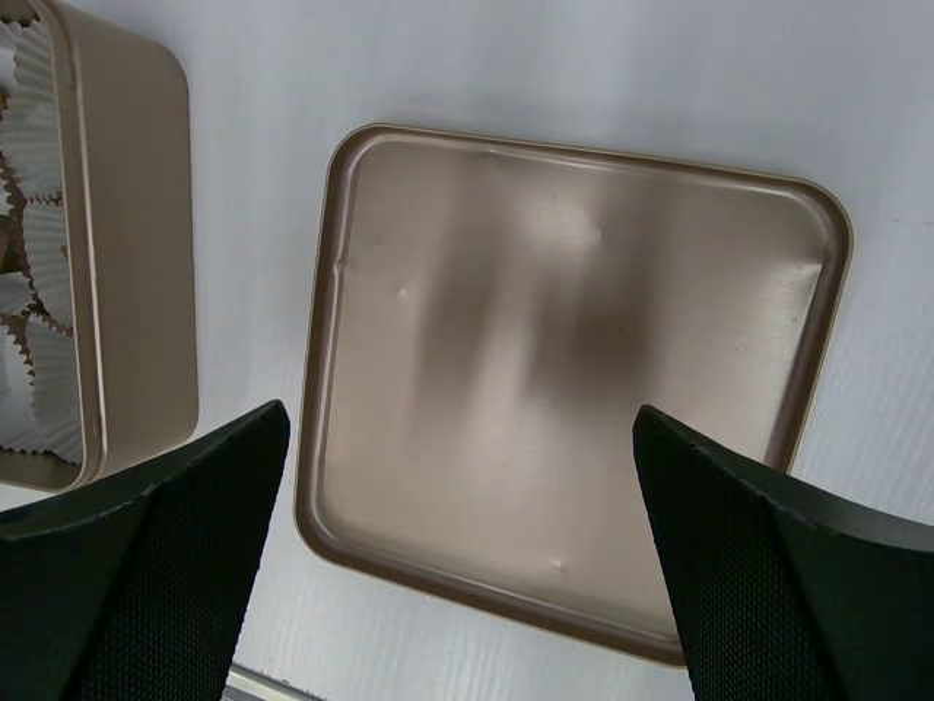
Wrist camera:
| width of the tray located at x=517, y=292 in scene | 19.3 centimeters |
